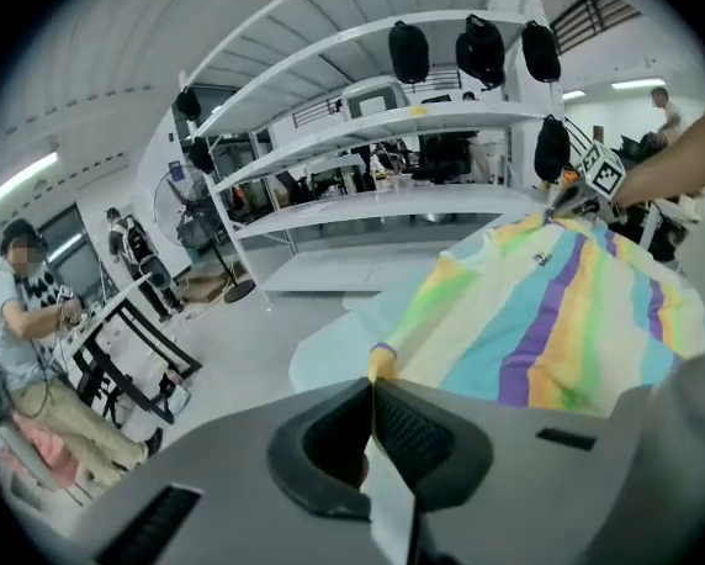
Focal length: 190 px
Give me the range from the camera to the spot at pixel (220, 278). 2.23m
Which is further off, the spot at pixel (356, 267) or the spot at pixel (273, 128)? The spot at pixel (273, 128)
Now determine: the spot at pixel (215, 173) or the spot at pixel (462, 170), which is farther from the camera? The spot at pixel (215, 173)
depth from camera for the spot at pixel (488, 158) 2.52m
